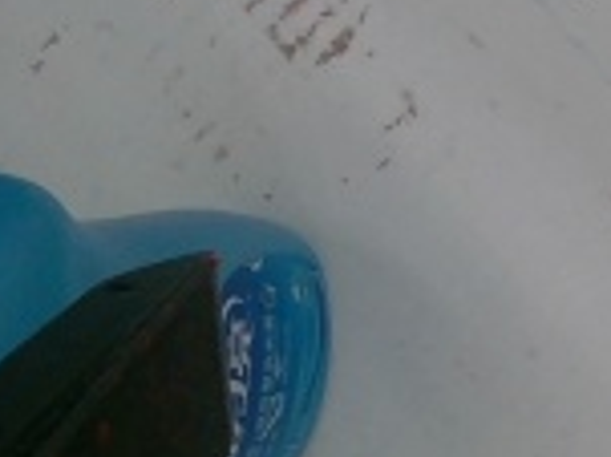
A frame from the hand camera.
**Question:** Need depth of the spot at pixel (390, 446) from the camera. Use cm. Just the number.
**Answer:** 31.9

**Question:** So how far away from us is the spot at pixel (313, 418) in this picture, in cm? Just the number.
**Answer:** 31.5

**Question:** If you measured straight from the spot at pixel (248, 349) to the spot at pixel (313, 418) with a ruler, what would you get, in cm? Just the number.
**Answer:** 6.8

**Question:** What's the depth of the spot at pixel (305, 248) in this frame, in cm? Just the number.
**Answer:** 31.5

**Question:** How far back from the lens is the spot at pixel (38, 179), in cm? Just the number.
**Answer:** 36.3

